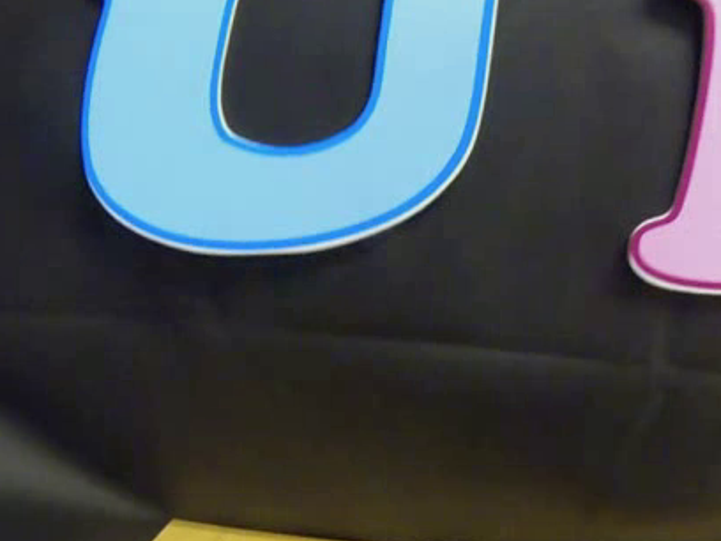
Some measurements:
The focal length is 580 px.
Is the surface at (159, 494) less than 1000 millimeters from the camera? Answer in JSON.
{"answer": true}

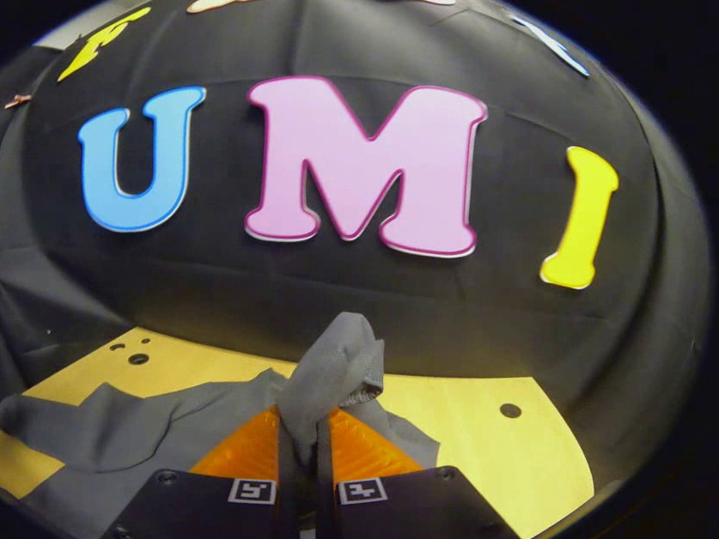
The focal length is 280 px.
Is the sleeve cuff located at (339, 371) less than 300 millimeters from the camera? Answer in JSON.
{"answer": true}

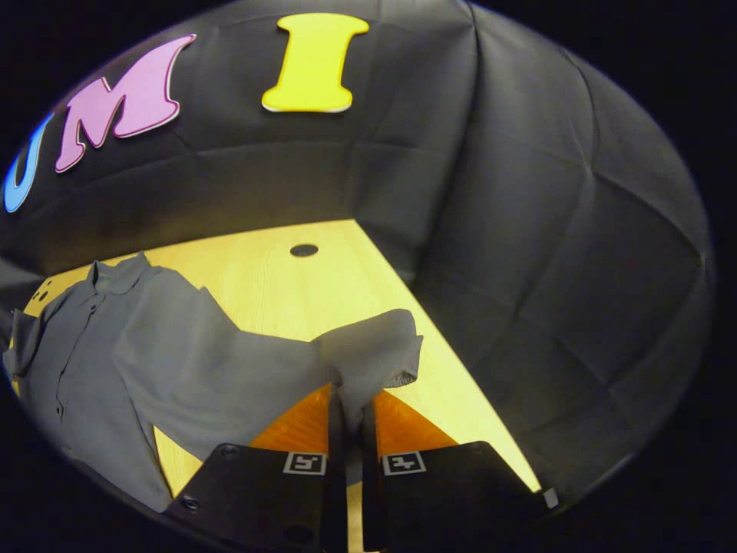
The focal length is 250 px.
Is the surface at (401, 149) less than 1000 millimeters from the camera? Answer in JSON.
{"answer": true}

